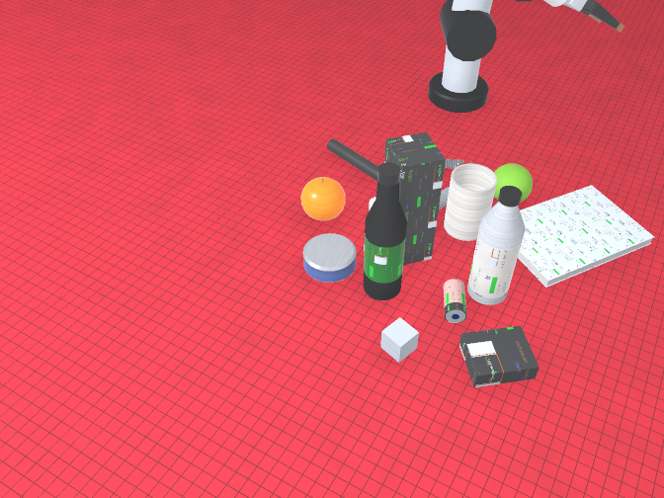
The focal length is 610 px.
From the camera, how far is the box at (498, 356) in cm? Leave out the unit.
82.3
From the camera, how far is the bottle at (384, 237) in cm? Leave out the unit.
84.3
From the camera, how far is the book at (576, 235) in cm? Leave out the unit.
101.0
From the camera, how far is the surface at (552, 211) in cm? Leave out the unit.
105.4
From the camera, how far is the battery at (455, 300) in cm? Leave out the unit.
89.1
